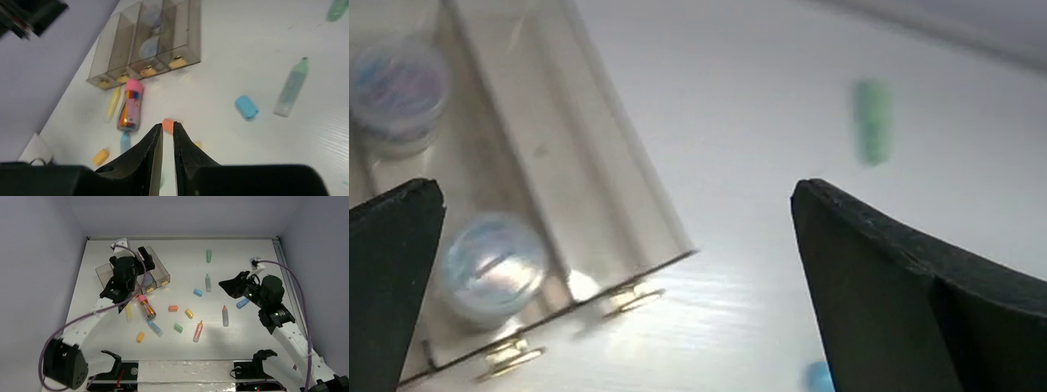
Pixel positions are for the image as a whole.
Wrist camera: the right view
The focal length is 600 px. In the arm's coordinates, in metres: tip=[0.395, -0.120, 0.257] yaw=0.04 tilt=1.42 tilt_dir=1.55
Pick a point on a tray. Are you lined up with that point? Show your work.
Tray: at (616, 110)
Spot straight below the gripper: (476, 346)
Offset right in the picture ≈ 0.081 m
Offset up in the picture ≈ 0.174 m
Picture right, in the arm's axes = (cos(yaw), sin(yaw)) = (cos(0.04), sin(0.04)) = (0.999, 0.040)
Picture up, in the arm's axes = (-sin(yaw), cos(yaw)) = (-0.040, 0.999)
Move = offset right · picture right + offset up · picture up = 0.081 · (0.999, 0.040) + 0.174 · (-0.040, 0.999) = (0.074, 0.177) m
Target = tip + move = (0.395, -0.120) + (0.074, 0.177) = (0.469, 0.057) m
Distance to move = √(0.074² + 0.177²) = 0.192 m
Lined up (within 0.02 m)? 0.192 ≥ 0.02, so no
